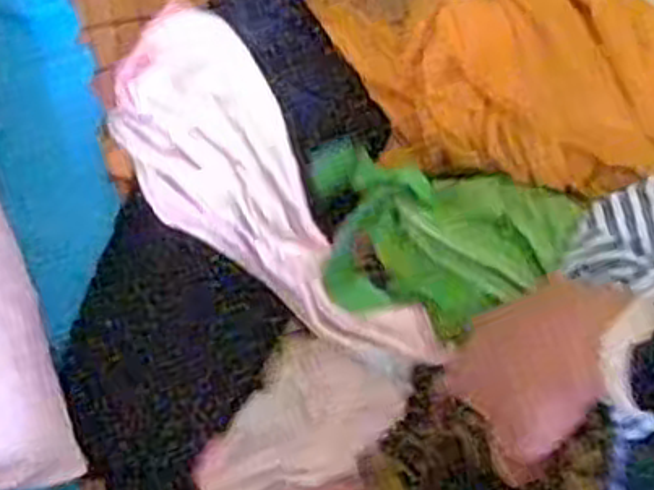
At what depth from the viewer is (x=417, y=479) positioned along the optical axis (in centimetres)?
58.8

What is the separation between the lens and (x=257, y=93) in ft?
2.280

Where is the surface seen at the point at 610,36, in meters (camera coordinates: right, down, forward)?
(0.173, -0.127, 0.644)

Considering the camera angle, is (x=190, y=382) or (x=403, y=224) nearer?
(x=403, y=224)

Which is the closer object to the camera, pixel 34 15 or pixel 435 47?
pixel 435 47

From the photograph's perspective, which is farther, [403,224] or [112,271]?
[112,271]

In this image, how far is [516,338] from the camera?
59.1 cm

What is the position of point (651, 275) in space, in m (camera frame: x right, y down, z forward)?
(0.173, 0.016, 0.571)

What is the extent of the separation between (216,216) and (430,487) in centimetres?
22.8

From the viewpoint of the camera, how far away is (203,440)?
70.9 centimetres

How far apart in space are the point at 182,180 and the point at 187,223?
2.9 centimetres

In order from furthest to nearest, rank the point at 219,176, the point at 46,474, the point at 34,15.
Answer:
the point at 34,15, the point at 219,176, the point at 46,474

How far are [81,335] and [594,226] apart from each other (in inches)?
13.49

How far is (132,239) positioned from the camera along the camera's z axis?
2.394 ft

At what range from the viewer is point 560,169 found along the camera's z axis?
0.654m

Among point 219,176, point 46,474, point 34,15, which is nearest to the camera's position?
point 46,474

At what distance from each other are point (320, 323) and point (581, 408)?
0.185 meters

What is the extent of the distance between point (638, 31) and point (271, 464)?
354 millimetres

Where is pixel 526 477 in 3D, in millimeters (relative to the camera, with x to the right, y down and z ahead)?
(100, 116, 546)

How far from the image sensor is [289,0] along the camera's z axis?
71.0 cm

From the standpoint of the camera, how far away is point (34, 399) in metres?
0.619

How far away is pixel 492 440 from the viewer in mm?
569

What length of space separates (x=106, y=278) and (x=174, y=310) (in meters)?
0.052
